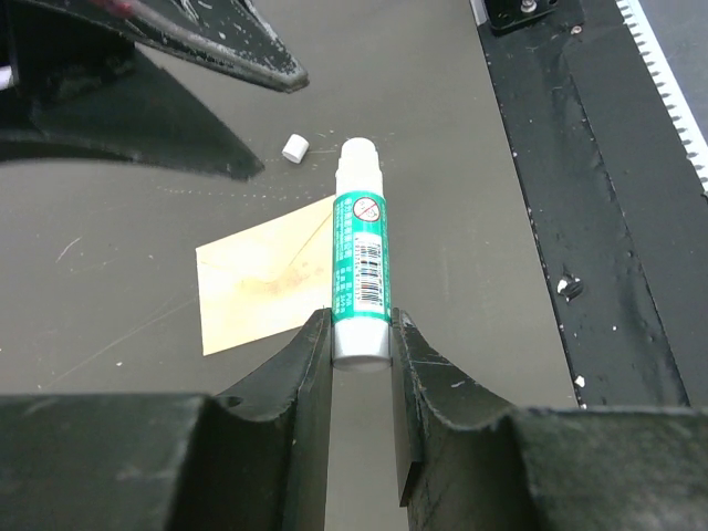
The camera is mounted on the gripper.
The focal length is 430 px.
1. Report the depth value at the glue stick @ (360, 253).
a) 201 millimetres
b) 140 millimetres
b) 140 millimetres
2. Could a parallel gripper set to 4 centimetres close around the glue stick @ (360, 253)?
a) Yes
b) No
a) Yes
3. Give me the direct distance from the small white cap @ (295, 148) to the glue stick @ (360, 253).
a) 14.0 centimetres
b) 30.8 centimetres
b) 30.8 centimetres
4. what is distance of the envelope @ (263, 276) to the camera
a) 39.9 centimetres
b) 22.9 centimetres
a) 39.9 centimetres
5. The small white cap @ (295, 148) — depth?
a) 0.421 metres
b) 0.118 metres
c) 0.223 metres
a) 0.421 metres
